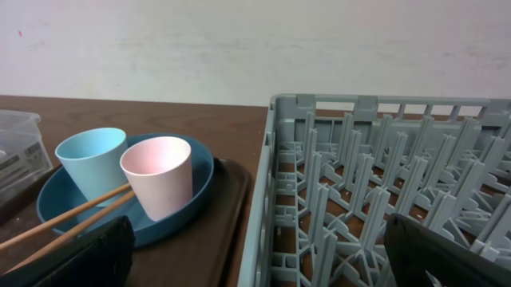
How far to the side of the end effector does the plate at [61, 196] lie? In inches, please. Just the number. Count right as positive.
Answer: -9.1
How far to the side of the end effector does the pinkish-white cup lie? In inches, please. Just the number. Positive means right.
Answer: -4.6
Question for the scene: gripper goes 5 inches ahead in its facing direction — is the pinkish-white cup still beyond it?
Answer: Yes
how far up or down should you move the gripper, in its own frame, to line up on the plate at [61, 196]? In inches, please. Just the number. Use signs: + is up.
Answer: -4.6
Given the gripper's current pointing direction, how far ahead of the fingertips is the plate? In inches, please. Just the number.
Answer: 7.1
